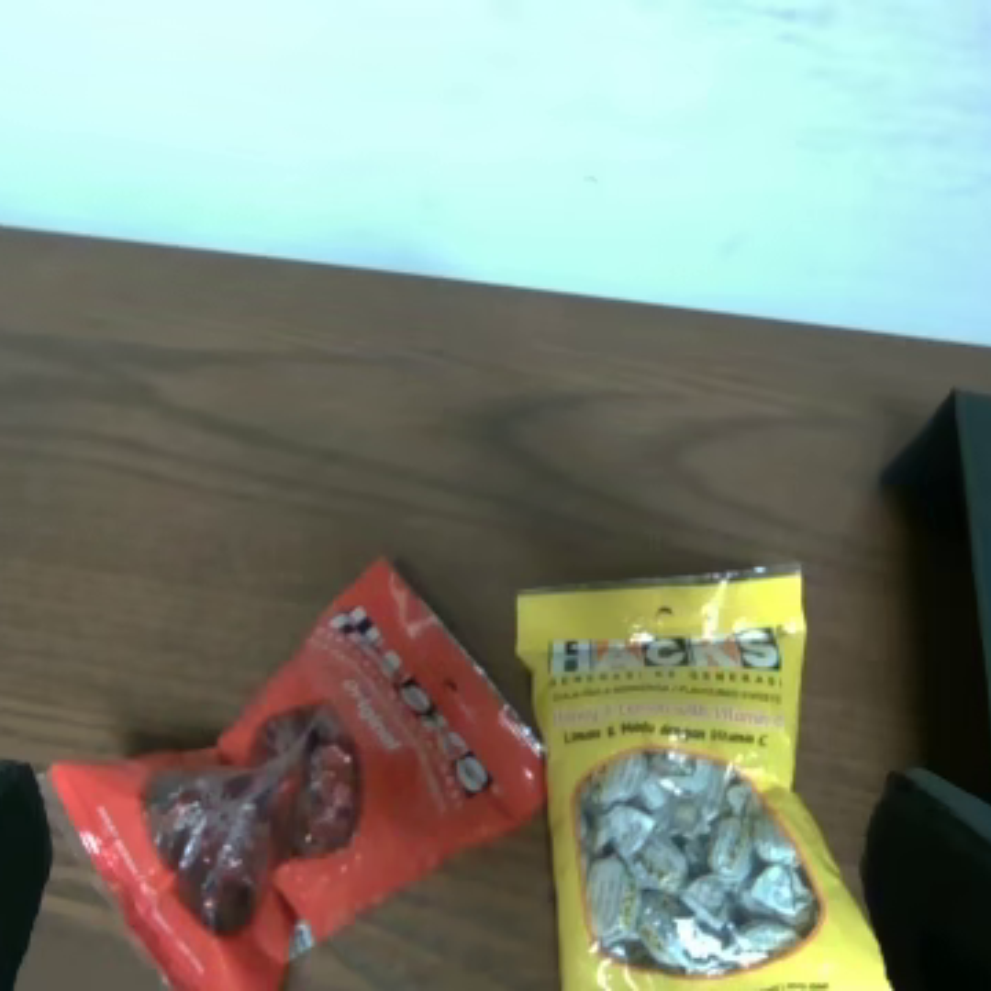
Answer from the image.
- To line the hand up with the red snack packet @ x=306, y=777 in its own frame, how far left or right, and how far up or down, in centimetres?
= left: 4.9; down: 15.1
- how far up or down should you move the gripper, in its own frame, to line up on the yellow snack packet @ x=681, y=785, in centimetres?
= down: 16.2
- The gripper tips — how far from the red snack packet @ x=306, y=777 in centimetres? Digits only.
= 22.8
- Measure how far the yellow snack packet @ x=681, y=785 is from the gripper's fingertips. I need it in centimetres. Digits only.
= 25.0
